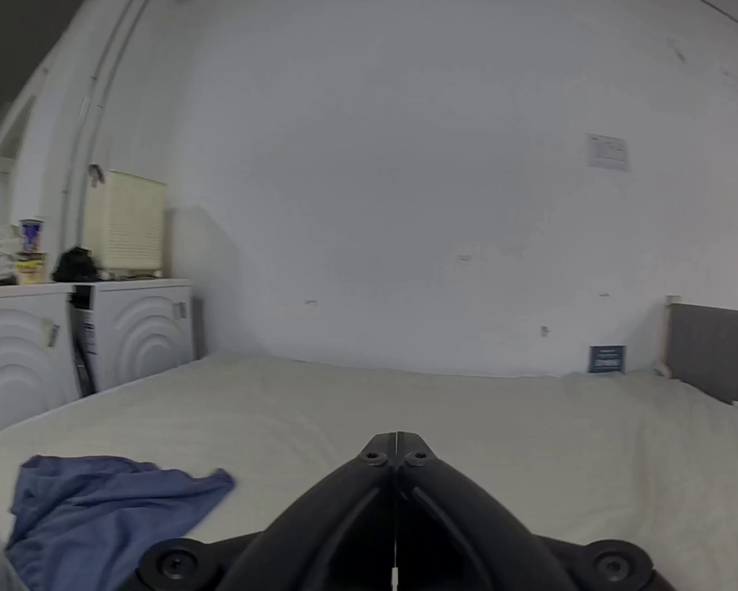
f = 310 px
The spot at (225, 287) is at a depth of 1.48 meters.
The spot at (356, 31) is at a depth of 1.25 meters.
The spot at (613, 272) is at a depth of 1.06 meters.
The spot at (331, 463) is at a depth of 0.55 meters.
